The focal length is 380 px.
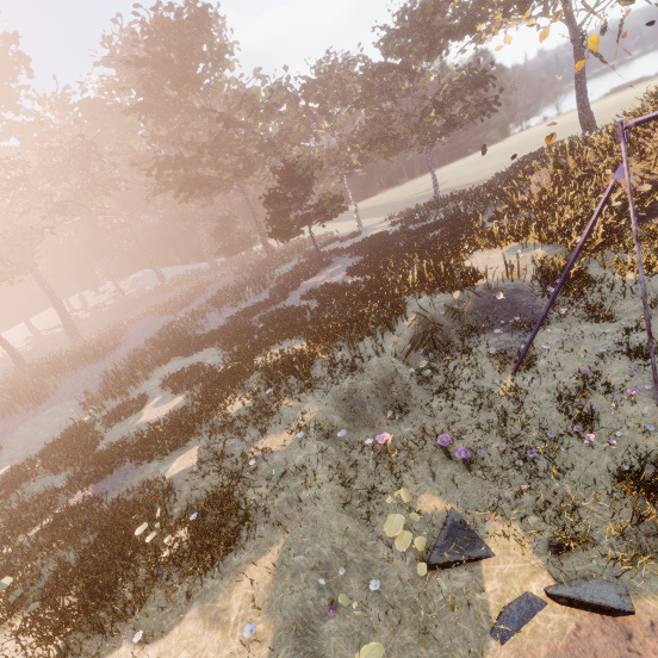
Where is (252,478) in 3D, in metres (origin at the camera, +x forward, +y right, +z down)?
(10.96, -2.18, 4.25)

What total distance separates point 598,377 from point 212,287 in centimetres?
4857

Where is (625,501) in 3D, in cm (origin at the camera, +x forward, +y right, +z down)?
(725, 567, 330)

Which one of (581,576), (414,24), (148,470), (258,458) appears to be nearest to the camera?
(581,576)

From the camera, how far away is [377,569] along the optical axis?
8071mm

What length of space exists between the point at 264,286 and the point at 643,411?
1179 inches

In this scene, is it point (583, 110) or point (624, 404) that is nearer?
point (624, 404)

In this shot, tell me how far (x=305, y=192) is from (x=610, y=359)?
24229 mm

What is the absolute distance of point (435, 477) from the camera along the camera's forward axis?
9620 mm

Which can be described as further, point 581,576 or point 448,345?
point 448,345

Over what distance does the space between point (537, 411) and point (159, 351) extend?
2431cm

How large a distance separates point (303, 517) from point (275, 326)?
15193 millimetres

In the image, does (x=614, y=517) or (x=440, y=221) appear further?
(x=440, y=221)

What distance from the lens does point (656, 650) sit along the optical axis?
5.36m

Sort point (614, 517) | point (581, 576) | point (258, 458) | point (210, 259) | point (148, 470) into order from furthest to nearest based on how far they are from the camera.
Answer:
1. point (210, 259)
2. point (148, 470)
3. point (258, 458)
4. point (614, 517)
5. point (581, 576)

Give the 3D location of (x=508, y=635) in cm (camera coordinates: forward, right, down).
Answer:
(620, 291, 496)

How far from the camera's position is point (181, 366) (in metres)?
24.1

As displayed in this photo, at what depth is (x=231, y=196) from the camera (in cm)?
6310

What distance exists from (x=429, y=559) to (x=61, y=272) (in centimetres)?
8002

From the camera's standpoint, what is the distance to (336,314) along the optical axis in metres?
20.8

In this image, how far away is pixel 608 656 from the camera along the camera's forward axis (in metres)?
5.51

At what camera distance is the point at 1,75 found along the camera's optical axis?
140 ft

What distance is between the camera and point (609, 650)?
556cm
